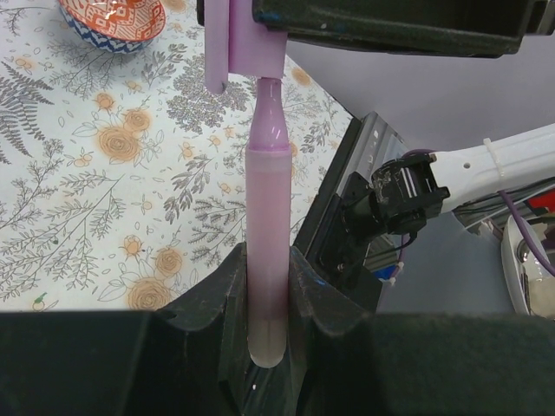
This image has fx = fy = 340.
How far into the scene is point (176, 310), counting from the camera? Roughly 8cm
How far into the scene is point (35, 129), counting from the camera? Roughly 33cm
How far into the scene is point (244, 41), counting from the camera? Roughly 9cm
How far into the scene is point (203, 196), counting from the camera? Roughly 40cm
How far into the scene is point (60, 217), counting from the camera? Roughly 31cm
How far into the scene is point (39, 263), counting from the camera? Roughly 28cm
